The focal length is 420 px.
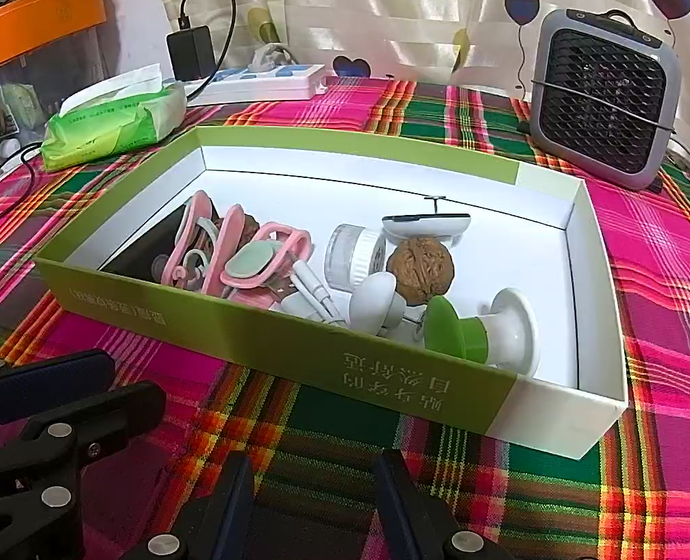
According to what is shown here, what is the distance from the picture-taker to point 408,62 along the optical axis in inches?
18.42

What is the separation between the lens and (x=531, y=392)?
0.11 metres

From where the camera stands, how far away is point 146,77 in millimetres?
331

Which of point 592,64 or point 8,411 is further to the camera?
point 592,64

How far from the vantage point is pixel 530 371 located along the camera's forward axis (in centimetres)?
12.5

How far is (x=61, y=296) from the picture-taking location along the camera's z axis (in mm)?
169

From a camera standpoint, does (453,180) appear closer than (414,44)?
Yes

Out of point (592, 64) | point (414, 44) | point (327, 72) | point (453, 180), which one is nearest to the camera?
point (453, 180)

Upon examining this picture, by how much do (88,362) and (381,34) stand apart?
1.554ft

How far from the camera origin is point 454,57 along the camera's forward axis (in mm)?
444

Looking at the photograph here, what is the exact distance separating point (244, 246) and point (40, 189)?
278 millimetres

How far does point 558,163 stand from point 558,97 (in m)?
0.06

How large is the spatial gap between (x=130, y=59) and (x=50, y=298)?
532mm

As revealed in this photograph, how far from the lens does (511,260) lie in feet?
0.66

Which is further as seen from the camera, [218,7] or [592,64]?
[218,7]

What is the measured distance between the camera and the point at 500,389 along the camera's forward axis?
11.1cm

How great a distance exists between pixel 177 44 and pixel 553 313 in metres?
0.47

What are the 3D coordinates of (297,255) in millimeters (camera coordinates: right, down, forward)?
(-20, -11, 181)

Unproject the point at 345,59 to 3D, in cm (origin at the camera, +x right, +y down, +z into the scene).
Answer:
(0.5, -28.1, 48.1)

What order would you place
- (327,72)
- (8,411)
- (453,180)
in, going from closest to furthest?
(8,411), (453,180), (327,72)

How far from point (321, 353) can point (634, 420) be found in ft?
0.41

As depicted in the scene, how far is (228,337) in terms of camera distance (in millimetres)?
141

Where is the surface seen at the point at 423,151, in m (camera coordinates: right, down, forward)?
(0.044, -0.073, 0.226)
